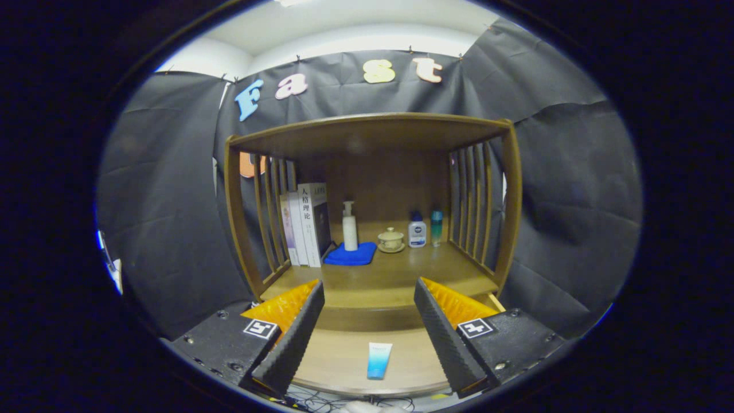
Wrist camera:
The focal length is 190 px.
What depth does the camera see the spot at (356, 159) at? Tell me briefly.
Close to 60.6 centimetres.
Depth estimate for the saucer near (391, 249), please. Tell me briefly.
About 58.3 centimetres.
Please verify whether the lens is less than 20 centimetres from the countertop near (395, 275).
Nope.
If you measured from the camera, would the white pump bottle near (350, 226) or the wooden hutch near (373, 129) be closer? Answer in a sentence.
The wooden hutch is in front.
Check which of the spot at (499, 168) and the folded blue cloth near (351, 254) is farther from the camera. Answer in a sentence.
The spot at (499, 168), it's more distant.
